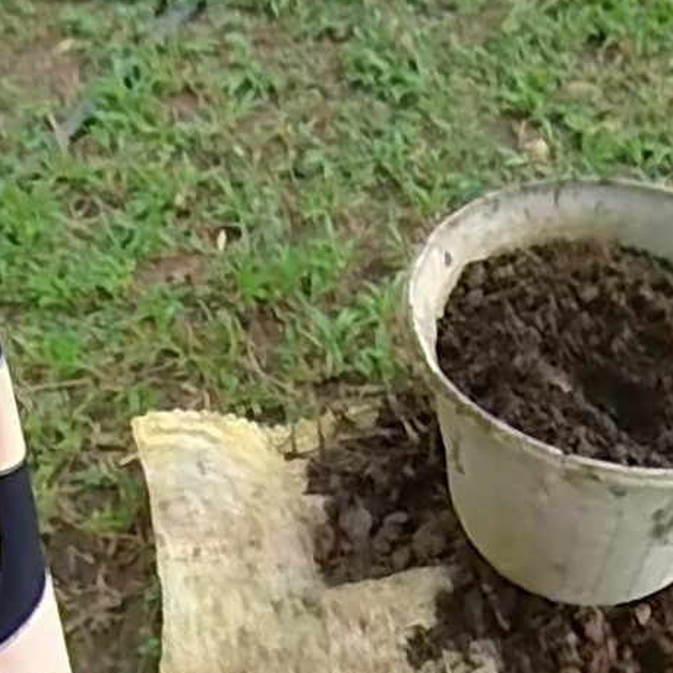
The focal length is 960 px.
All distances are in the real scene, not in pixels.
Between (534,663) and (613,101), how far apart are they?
0.56m

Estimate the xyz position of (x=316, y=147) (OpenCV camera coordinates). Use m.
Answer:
(-0.018, -0.178, 0.897)

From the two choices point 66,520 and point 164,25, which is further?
point 164,25

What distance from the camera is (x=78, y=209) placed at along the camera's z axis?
0.86m

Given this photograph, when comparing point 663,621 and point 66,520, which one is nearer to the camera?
point 663,621

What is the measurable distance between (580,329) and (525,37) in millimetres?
558

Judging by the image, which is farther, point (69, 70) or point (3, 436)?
point (69, 70)

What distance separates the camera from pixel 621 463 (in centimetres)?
43.2

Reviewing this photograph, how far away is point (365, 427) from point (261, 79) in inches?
16.84

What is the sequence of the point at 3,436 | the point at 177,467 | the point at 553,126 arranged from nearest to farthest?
the point at 3,436
the point at 177,467
the point at 553,126

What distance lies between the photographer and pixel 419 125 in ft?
2.98

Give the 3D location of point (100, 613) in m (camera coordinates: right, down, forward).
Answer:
(-0.150, 0.177, 0.649)

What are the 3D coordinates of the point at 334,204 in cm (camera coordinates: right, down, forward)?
(-0.1, -11.7, 84.3)

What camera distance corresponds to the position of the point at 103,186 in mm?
874

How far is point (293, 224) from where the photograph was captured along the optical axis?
835 millimetres

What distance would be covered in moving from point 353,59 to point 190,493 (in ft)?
1.68

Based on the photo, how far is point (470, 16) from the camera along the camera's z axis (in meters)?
1.02

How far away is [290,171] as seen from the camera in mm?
875

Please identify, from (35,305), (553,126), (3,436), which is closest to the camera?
(3,436)

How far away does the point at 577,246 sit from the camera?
1.960ft

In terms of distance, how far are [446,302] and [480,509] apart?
12.2 centimetres

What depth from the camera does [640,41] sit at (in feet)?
3.18

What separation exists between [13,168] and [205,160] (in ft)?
0.55
